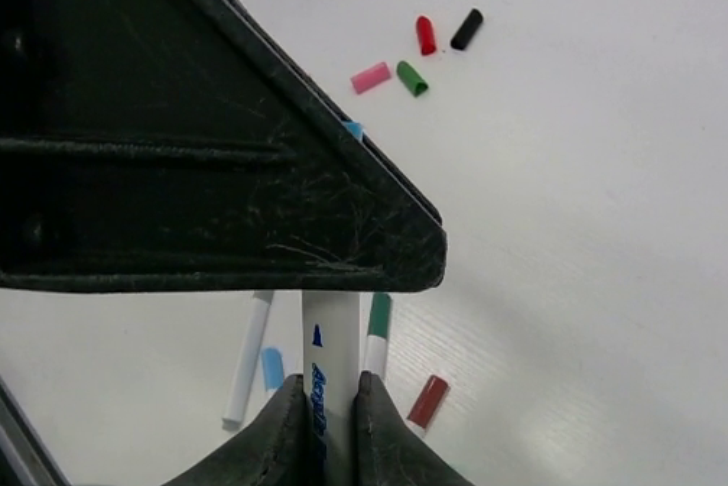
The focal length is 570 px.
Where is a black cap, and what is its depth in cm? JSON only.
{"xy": [467, 28], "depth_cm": 41.4}
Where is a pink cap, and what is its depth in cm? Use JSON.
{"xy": [370, 77], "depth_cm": 44.1}
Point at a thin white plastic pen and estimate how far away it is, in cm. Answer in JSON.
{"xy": [331, 470], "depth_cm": 12.4}
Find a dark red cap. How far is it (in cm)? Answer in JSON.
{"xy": [428, 401], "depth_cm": 32.6}
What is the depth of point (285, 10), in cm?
50.9
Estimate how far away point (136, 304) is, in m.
0.45
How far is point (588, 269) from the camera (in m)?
0.32
